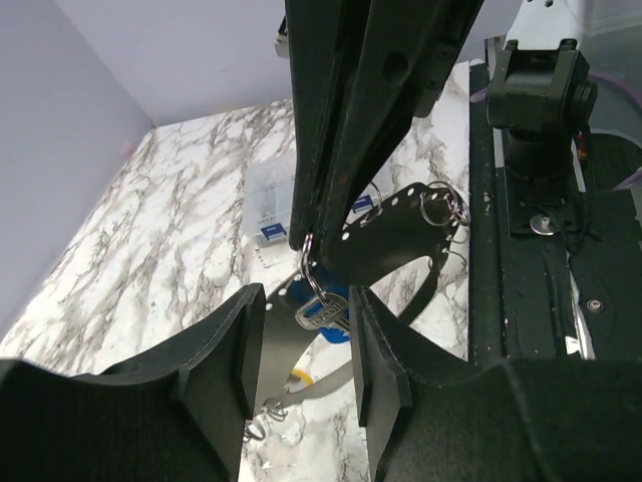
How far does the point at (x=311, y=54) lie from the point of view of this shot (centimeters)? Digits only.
12.4
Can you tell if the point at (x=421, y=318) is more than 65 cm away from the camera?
no
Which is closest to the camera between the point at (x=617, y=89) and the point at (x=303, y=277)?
point at (x=303, y=277)
